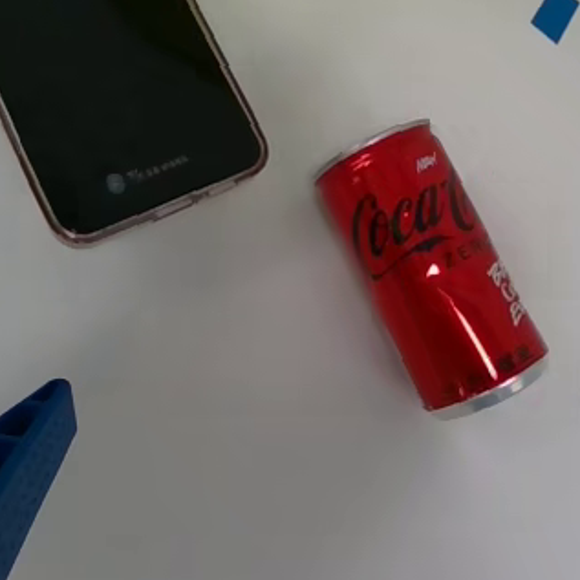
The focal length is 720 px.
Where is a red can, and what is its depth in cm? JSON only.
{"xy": [419, 246], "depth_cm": 25.9}
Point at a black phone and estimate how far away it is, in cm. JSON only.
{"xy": [105, 79], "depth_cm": 24.8}
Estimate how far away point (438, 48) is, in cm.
35.7
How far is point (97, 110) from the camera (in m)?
0.243
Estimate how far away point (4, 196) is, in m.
0.258
